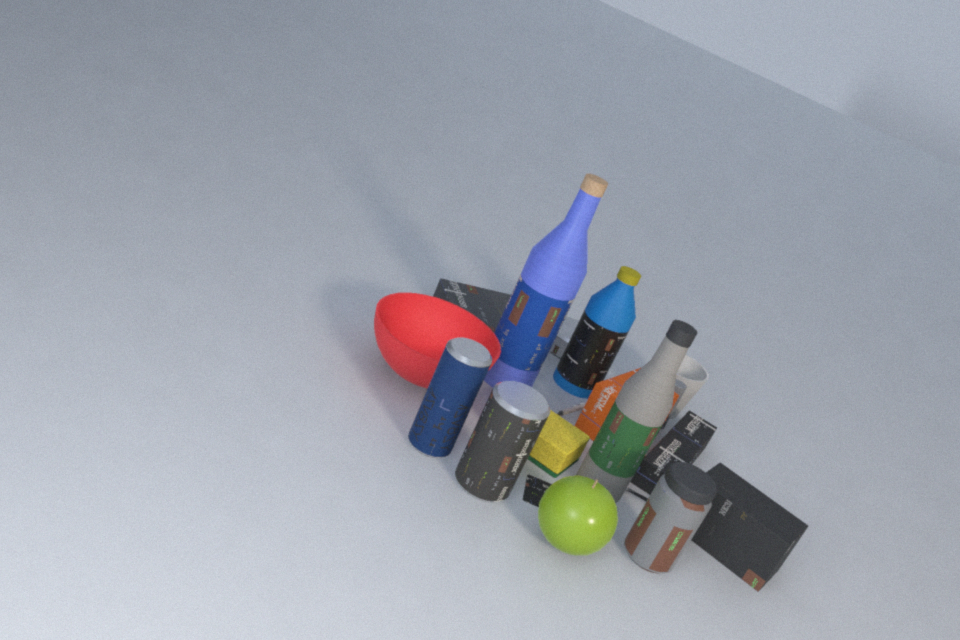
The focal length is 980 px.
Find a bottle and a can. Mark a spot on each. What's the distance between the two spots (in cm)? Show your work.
Bottle: at (637, 414), depth: about 109.5 cm
Can: at (502, 441), depth: about 102.4 cm
Difference across the image: about 15.4 cm
Depth difference = 109.5 - 102.4 = 7.1 cm
Distance = sqrt(difference across the image^2 + depth difference^2) = sqrt(15.4^2 + 7.1^2) = 17.0 cm
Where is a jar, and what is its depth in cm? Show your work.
Pixel: (670, 517)
Edge pixels: (641, 567), (699, 468)
Apparent size = sqrt((699 - 641)^2 + (567 - 468)^2) = 115 px
Physical size: about 12.3 cm
Distance = focal length * physical size / apparent size = 980 * 12.3 / 115 = 104.8 cm
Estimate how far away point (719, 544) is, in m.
1.128
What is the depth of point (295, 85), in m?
2.077
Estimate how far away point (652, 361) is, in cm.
109.3
